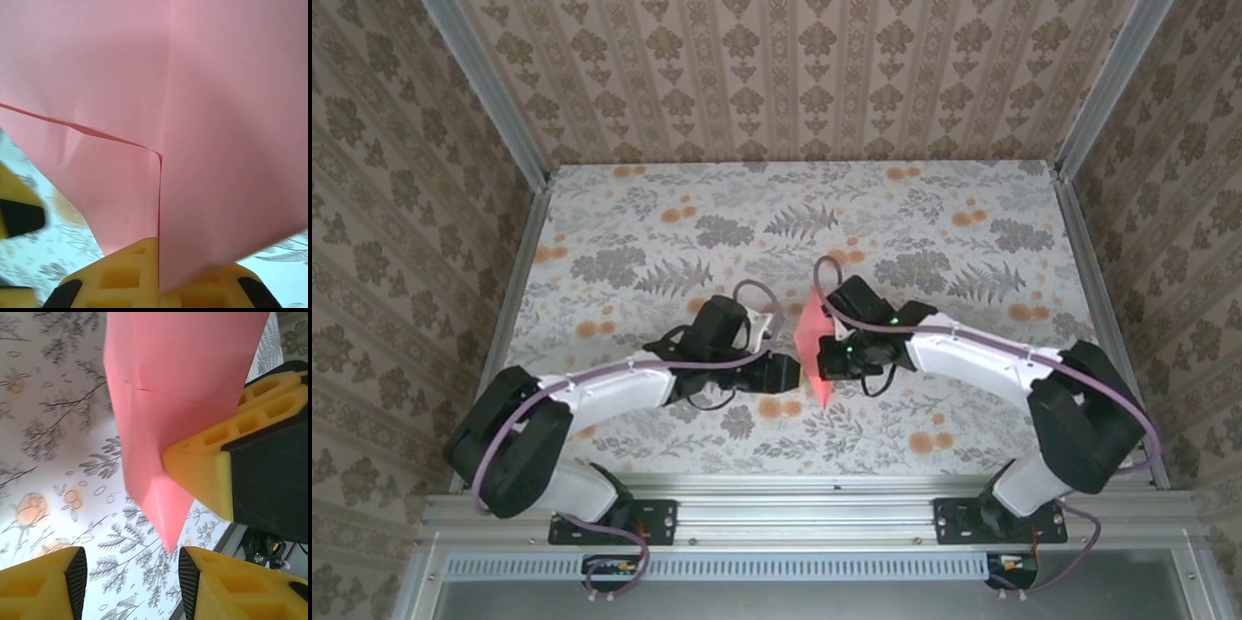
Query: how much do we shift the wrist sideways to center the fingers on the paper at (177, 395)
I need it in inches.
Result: 0.8 right
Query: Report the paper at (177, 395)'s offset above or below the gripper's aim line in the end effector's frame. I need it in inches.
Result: 2.1 up
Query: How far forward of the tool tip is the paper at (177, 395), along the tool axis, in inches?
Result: 1.6
